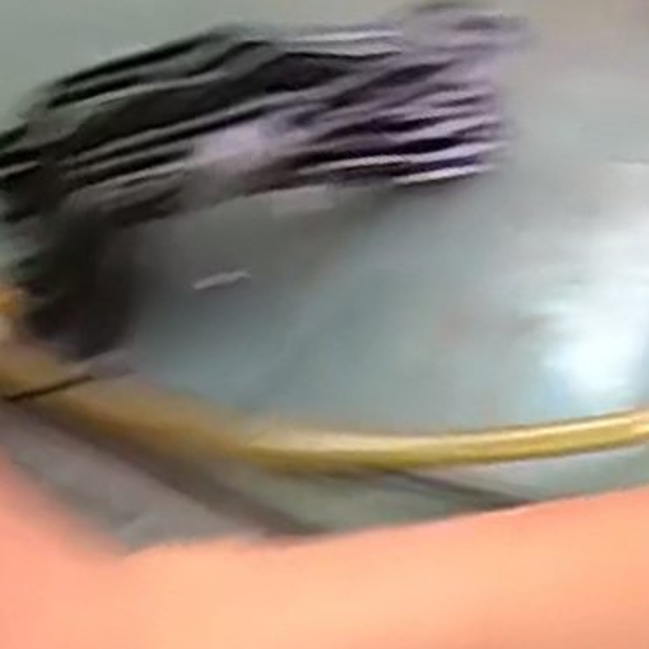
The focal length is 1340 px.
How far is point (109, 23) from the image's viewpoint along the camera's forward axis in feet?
2.028

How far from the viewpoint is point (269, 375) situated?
0.509 meters

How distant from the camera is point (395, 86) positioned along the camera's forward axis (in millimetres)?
534

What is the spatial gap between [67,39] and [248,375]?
0.631 feet

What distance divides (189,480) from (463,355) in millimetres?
120

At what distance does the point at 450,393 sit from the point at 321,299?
0.201 feet

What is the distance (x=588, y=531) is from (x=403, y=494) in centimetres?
10.6

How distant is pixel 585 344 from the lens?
1.696 feet

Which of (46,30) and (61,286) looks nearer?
(61,286)

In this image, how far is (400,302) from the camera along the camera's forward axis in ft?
1.715

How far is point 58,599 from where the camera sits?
1.086ft

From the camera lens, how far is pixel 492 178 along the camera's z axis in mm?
566

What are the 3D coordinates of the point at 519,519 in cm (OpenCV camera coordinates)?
(5.4, 5.4, 37.6)

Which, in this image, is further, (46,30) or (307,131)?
(46,30)

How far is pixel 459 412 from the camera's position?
1.674ft

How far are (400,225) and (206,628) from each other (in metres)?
0.242

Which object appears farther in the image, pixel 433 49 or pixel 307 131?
pixel 433 49

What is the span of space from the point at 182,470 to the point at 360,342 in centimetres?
9.4

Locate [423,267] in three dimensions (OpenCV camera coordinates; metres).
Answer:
(0.039, -0.022, 0.533)

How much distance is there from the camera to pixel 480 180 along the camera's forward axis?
56.5cm

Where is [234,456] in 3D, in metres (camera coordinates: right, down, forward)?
(-0.031, 0.045, 0.460)
